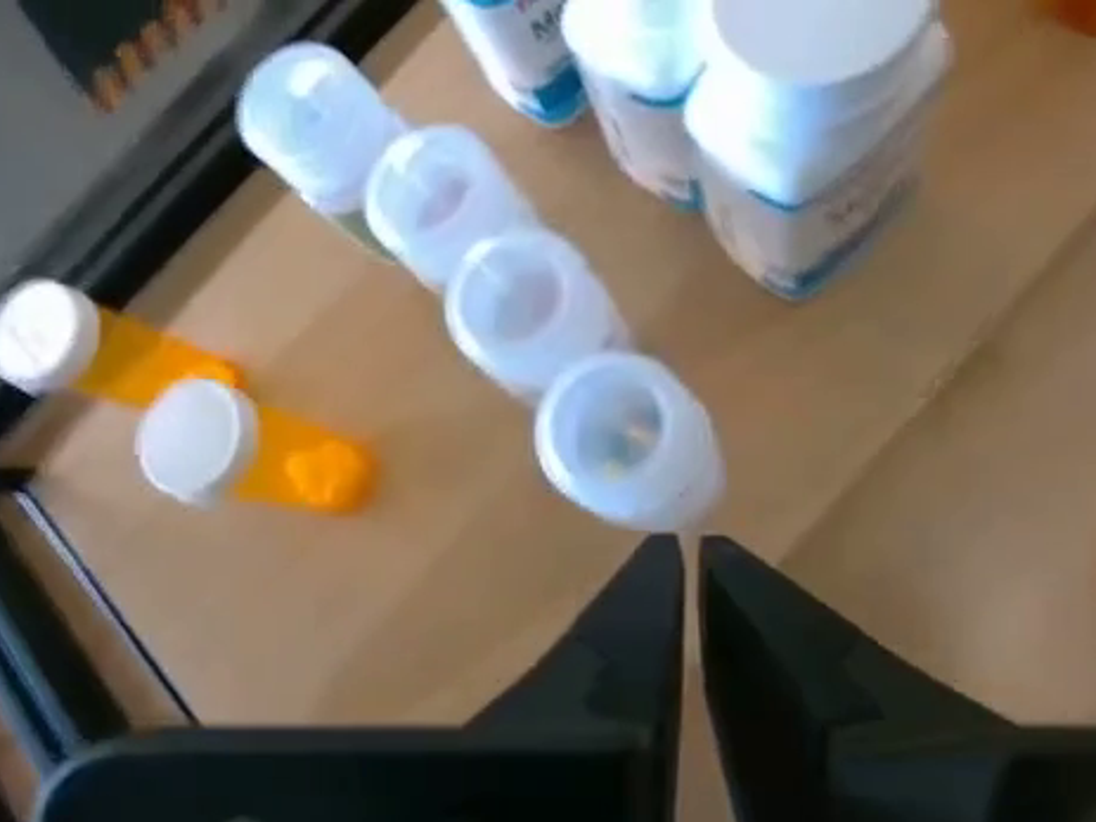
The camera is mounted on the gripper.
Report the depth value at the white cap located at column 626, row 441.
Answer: 15.7 centimetres.
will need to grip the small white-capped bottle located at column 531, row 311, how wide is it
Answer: 3.1 centimetres.
